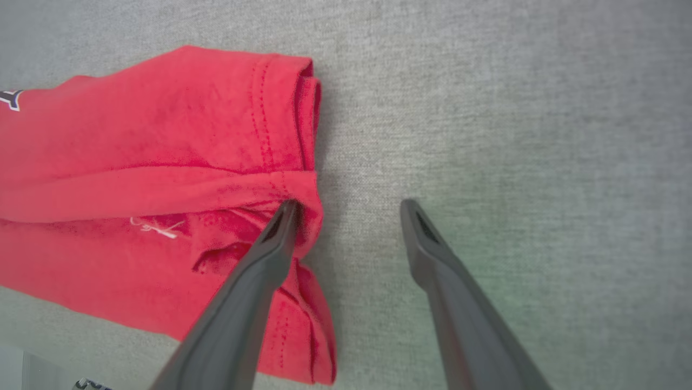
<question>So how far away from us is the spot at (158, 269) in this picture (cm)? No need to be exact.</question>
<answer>13 cm.</answer>
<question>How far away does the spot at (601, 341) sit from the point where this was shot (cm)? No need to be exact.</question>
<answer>9 cm.</answer>
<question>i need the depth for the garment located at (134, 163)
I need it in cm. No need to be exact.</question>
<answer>13 cm.</answer>
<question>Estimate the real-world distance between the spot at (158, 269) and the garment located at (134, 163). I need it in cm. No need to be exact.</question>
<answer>5 cm.</answer>
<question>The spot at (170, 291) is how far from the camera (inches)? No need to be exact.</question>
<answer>5 in.</answer>
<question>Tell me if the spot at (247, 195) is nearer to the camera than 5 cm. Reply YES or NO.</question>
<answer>NO.</answer>
